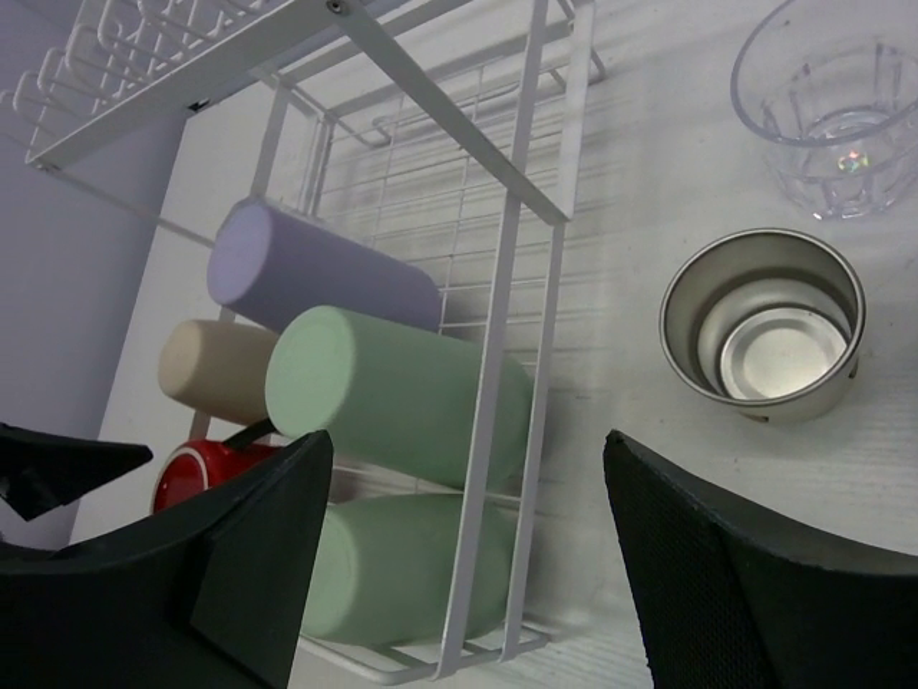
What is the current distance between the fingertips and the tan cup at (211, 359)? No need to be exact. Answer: Approximately 10 in.
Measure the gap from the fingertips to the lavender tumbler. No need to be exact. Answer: Approximately 7 in.
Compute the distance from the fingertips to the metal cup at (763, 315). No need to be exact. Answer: Approximately 9 in.
